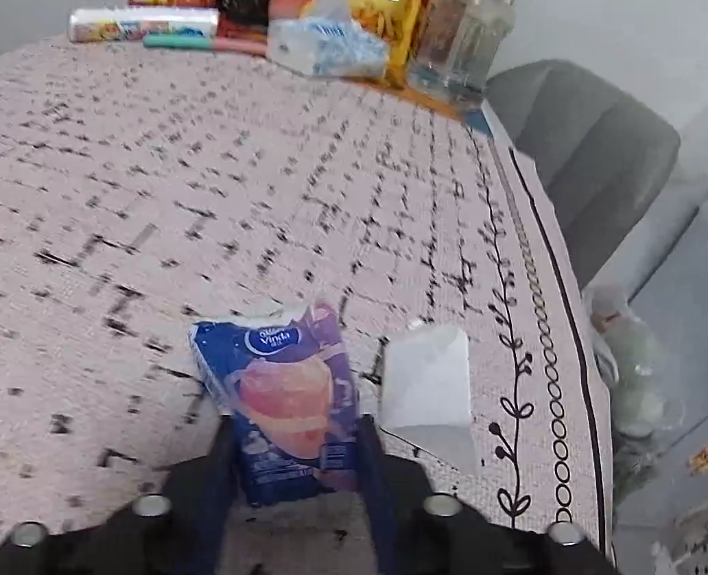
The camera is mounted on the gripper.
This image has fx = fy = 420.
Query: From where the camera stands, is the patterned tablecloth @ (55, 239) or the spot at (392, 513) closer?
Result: spot at (392, 513)
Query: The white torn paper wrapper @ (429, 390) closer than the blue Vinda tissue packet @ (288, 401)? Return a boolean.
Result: False
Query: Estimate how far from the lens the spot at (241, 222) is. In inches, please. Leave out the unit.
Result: 8.4
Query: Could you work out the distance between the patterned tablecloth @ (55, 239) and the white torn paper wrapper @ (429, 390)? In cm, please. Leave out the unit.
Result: 18.0
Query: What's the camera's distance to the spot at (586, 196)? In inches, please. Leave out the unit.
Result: 26.6
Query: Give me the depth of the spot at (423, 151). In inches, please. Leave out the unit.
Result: 14.5
